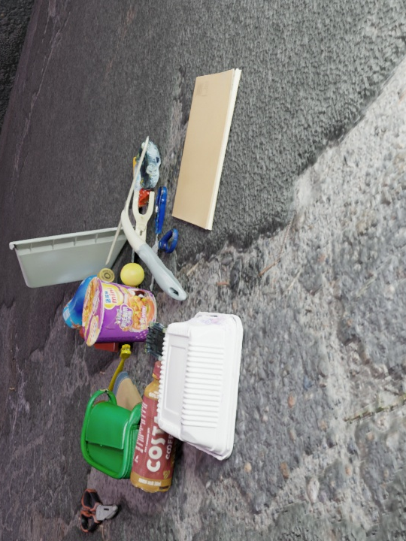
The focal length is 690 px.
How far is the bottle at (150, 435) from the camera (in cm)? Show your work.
Opposite edges: (160, 361), (140, 489)
Actual size across the view ≈ 17.9 cm
Size in the image = √((160 - 140)² + (489 - 361)²) = 130 px
Depth = focal length · actual size / size in the image = 690 · 17.9 / 130 = 95.0 cm
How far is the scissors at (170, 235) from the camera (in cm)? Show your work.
Opposite edges: (165, 186), (160, 253)
Actual size across the view ≈ 10.8 cm
Size in the image = √((165 - 160)² + (253 - 186)²) = 67 px
Depth = focal length · actual size / size in the image = 690 · 10.8 / 67 = 111.2 cm
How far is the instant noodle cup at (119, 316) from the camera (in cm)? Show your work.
Opposite edges: (82, 311), (157, 311)
Actual size across the view ≈ 12.0 cm
Size in the image = 157 - 82 = 75 px
Depth = focal length · actual size / size in the image = 690 · 12.0 / 75 = 110.4 cm
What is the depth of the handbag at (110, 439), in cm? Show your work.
Opposite edges: (113, 394), (99, 471)
Actual size across the view ≈ 11.8 cm
Size in the image = √((113 - 99)² + (471 - 394)²) = 78 px
Depth = focal length · actual size / size in the image = 690 · 11.8 / 78 = 104.4 cm
